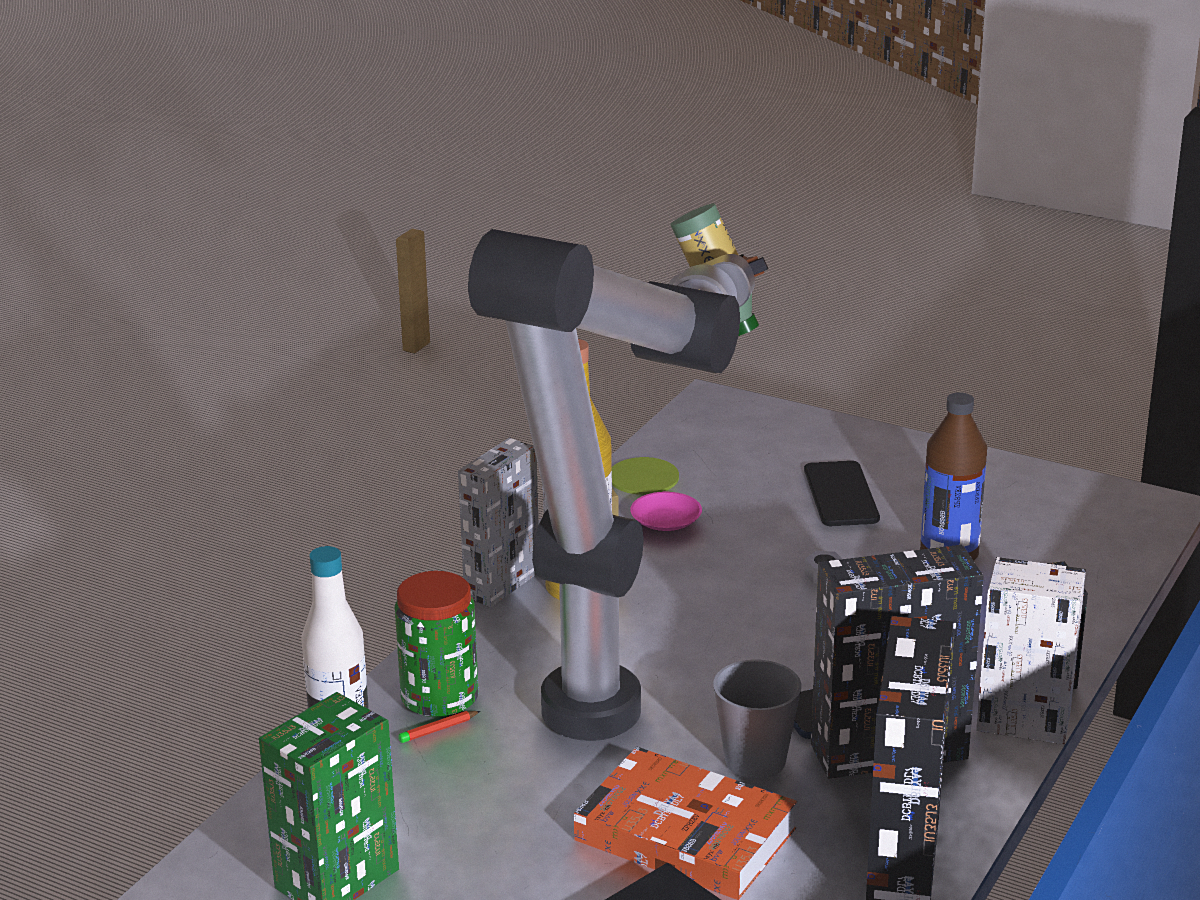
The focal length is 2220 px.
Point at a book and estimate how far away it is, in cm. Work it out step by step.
Pixel: (686, 821)
Opposite edges: (597, 788), (775, 853)
Apparent span = sqrt((775 - 597)^2 + (853 - 788)^2) = 189 px
Physical span ≈ 18.2 cm
Distance from the camera = focal length * physical span / apparent span = 2220 * 18.2 / 189 = 213.8 cm
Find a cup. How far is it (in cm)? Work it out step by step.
Pixel: (756, 715)
Opposite edges: (753, 660), (771, 775)
Apparent span = sqrt((771 - 753)^2 + (775 - 660)^2) = 116 px
Physical span ≈ 11.5 cm
Distance from the camera = focal length * physical span / apparent span = 2220 * 11.5 / 116 = 220.1 cm
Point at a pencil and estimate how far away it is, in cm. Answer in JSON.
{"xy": [436, 726], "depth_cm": 225.7}
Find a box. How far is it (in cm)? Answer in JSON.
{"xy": [861, 645], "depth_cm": 211.4}
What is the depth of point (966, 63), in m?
6.171
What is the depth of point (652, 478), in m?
2.706
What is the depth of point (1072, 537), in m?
2.580
